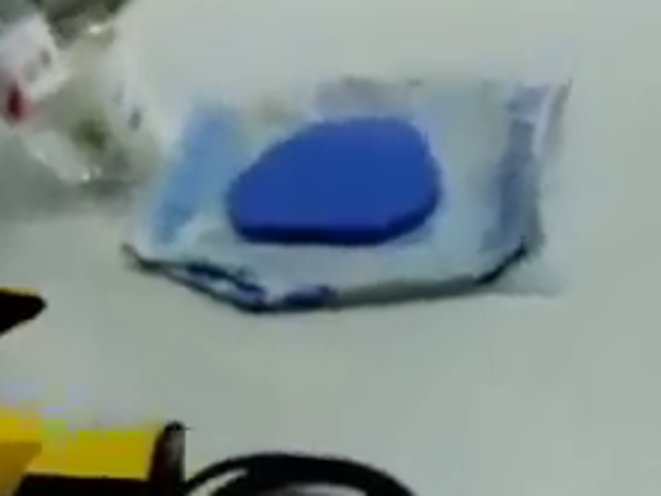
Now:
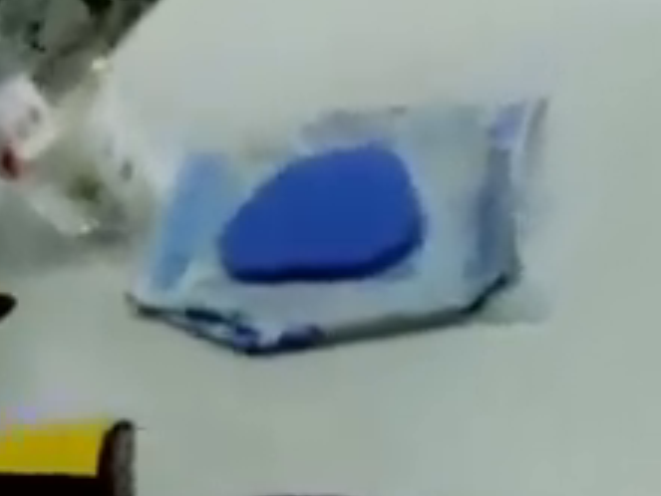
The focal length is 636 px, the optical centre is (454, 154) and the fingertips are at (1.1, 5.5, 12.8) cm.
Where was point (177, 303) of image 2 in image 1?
[179, 257]
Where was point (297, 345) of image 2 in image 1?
[305, 304]
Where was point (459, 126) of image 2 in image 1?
[478, 100]
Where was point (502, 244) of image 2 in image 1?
[524, 215]
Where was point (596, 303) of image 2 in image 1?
[609, 281]
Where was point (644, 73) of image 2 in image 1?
out of view
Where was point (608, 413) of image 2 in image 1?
[619, 389]
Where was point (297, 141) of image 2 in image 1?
[310, 107]
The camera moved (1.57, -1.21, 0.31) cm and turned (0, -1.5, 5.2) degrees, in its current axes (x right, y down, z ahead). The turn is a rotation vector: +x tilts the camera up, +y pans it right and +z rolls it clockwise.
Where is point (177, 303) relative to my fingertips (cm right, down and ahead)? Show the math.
Match in image 1: (179, 257)
Lens distortion: too large to triangulate
Estimated depth ≈ 28.4 cm
Right of the camera ≈ -13.6 cm
Down from the camera ≈ 7.3 cm
Offset = (right, down, depth) − fingertips = (-13.6, 7.3, 28.4) − (1.1, 5.5, 12.8) = (-14.7, 1.8, 15.6) cm
Between the fingers? no
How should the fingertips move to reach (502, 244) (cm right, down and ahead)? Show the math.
Match in image 1: (524, 215)
Lens distortion: small
Corrected for the turn = (524, 215) rotated by (0, 1.5, -5.2) degrees = (546, 208)
Parallax in x = 546 − 502 = 44 px
Pixels from centre = 546 − 454 = 92 px
Depth = (focal length × move right − pixels from centre × move ahead) / parallax = (636 × 1.57 − 92 × 0.31) / 44 = (998.52 − 28.52) / 44 = 970 / 44 = 22.0 cm
Right of the camera = (x − centre x) × depth / focal length = (502 − 454) × 22.0 / 636 = 1.7 cm
Down from the camera = (y − centre y) × depth / focal length = (244 − 154) × 22.0 / 636 = 3.1 cm
Offset = (right, down, depth) − fingertips = (1.7, 3.1, 22.0) − (1.1, 5.5, 12.8) = (0.6, -2.4, 9.2) cm
Between the fingers? no
